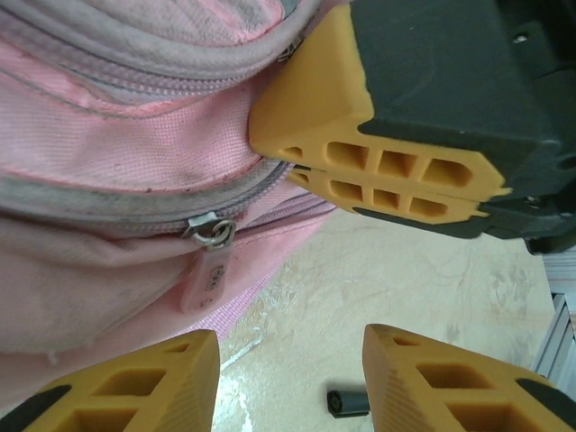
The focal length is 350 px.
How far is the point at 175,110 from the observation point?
0.088m

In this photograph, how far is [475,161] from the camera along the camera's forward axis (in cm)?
7.1

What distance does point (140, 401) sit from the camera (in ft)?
0.197

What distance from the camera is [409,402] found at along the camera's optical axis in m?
0.061

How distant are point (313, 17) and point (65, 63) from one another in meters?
0.071

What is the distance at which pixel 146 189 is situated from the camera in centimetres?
8.3

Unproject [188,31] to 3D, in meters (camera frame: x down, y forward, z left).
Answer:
(-0.040, 0.074, 0.021)

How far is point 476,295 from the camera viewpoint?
13.42 inches

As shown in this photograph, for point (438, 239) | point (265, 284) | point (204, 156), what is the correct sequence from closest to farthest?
1. point (204, 156)
2. point (265, 284)
3. point (438, 239)

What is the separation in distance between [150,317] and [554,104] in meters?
0.128

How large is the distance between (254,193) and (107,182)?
0.122ft

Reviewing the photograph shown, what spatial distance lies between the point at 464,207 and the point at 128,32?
3.39 inches

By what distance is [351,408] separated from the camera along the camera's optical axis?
0.635 ft

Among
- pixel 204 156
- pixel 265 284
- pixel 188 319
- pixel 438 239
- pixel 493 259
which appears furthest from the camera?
pixel 493 259

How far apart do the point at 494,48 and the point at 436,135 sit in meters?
0.023

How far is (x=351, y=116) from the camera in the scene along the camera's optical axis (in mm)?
73

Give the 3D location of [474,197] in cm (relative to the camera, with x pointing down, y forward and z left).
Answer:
(-0.4, 8.2, -4.4)

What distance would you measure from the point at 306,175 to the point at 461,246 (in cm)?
28.1

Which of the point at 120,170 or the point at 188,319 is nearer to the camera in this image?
the point at 120,170

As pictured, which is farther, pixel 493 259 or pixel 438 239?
pixel 493 259

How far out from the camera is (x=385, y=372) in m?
0.075

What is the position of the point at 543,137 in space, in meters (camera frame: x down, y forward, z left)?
(-0.014, 0.063, -0.046)

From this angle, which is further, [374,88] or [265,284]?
[265,284]
